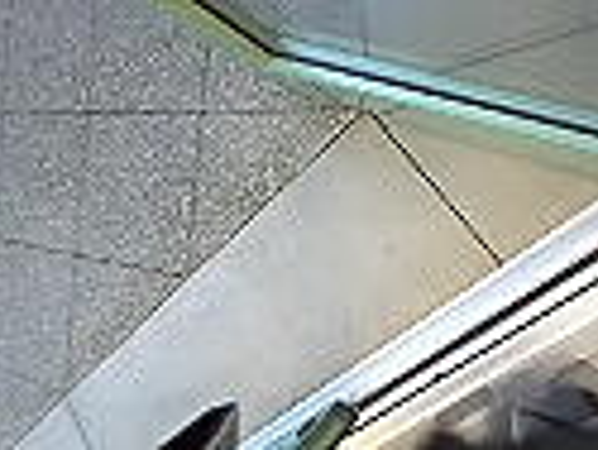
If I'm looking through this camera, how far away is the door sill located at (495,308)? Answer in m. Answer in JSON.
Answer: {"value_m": 0.98}
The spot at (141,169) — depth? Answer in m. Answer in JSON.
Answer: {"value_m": 1.60}
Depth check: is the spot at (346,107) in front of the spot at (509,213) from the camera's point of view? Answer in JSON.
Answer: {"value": false}
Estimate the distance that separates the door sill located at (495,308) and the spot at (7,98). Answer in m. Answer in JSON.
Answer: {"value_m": 2.11}
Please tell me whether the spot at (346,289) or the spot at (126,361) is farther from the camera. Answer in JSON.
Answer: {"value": "spot at (126,361)"}
